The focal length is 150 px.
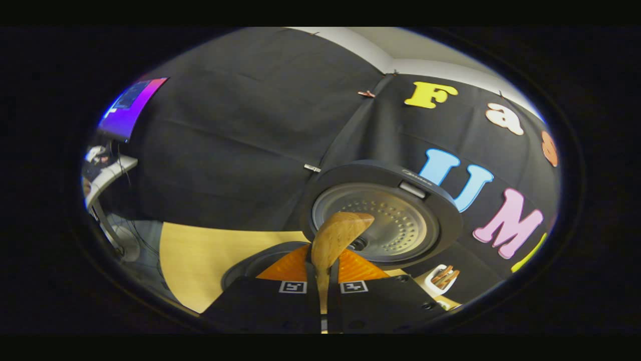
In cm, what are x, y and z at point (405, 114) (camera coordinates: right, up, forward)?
(44.4, 46.5, 58.8)

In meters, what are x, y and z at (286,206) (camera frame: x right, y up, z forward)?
(-0.222, -0.100, 0.958)

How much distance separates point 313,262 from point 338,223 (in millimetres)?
42

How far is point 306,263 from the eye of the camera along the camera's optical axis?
10.3 cm

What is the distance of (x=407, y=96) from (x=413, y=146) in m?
0.360

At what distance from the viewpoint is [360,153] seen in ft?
2.401

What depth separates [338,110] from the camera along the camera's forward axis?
703mm

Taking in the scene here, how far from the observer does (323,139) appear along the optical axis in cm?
77.6

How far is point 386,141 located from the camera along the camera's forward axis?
66.1 centimetres

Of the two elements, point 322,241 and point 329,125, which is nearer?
point 322,241

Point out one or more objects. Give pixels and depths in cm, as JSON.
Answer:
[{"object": "wooden spoon", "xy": [334, 240], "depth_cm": 10.6}]

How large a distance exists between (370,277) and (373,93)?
918 millimetres

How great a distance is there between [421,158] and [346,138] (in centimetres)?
41.0

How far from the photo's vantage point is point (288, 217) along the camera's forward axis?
3.295 feet

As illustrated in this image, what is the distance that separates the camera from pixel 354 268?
0.313 feet

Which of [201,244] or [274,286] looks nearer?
[274,286]

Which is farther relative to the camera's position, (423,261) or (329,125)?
(329,125)

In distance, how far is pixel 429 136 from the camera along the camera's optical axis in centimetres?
56.1
